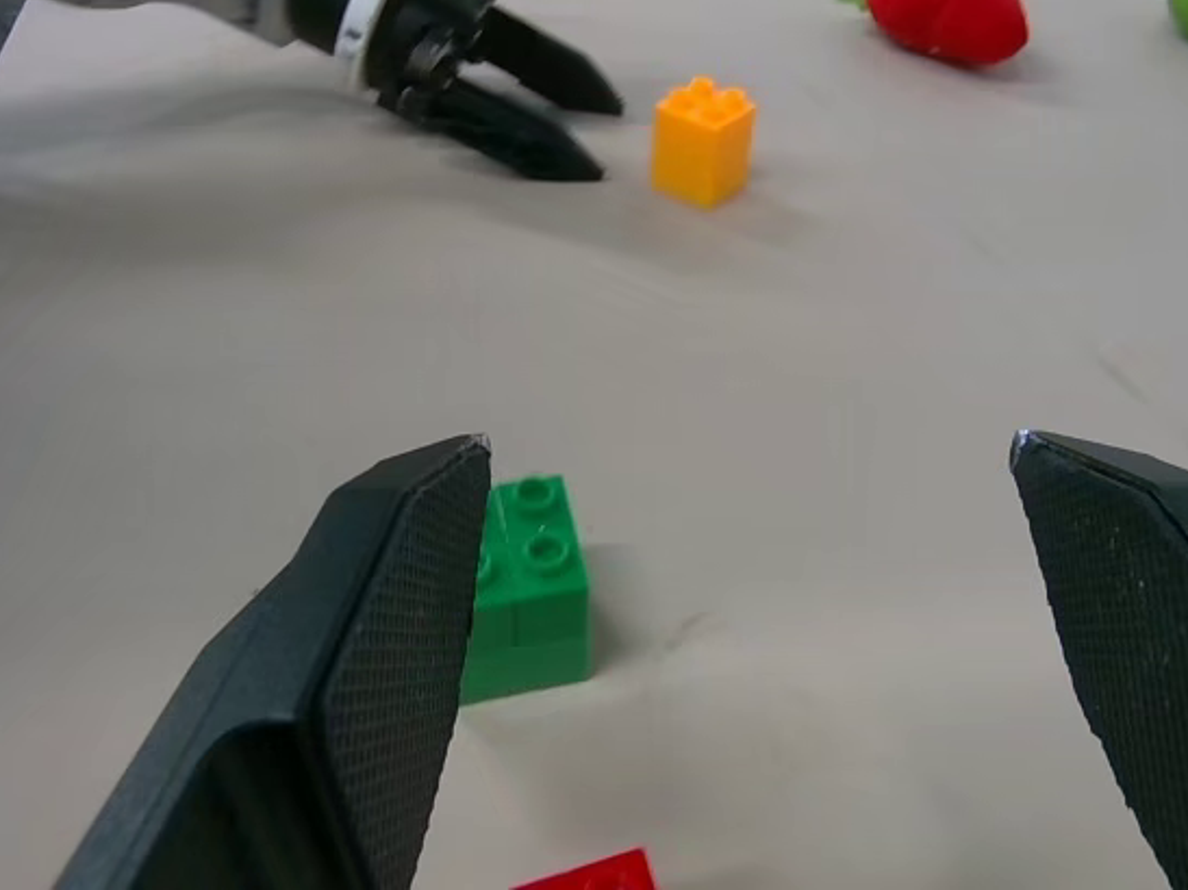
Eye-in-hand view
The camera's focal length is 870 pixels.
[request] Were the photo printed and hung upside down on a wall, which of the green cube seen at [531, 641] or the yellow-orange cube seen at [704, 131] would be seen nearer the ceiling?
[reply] the green cube
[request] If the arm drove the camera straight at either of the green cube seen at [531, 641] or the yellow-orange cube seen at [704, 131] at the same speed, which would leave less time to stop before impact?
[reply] the green cube
